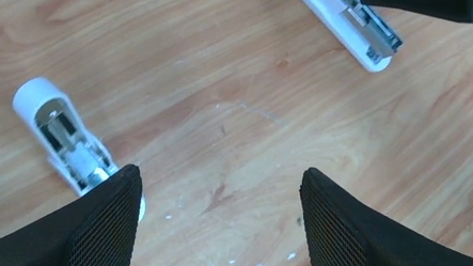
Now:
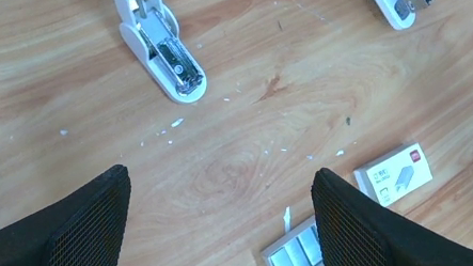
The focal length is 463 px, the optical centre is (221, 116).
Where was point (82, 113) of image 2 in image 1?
hidden
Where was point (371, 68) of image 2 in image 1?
[321, 162]
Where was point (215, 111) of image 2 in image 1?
[156, 231]
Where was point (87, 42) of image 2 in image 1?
[13, 175]
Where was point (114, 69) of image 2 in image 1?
[45, 201]
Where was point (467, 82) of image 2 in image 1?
[422, 162]
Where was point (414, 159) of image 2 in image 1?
hidden
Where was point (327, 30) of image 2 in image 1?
[274, 128]
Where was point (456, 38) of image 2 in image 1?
[410, 118]
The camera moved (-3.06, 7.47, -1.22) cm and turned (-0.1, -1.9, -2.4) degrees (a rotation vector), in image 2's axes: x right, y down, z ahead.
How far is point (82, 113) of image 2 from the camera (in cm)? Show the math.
Match in image 1: hidden, so can't triangulate
Depth: about 27.9 cm
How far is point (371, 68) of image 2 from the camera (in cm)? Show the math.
Match in image 1: (321, 162)
Lens distortion: small
Without the rotation = (321, 162) rotated by (0.1, 1.9, 2.4) degrees = (335, 166)
Parallax in y = 166 - 68 = 98 px
Pixels from centre = 166 - 116 = 50 px
Depth = (focal length * move down - pixels from centre * move ahead) / parallax = (463 * 7.47 - 50 * (-1.22)) / 98 = (3458.61 - (-61)) / 98 = 3519.61 / 98 = 35.9 cm
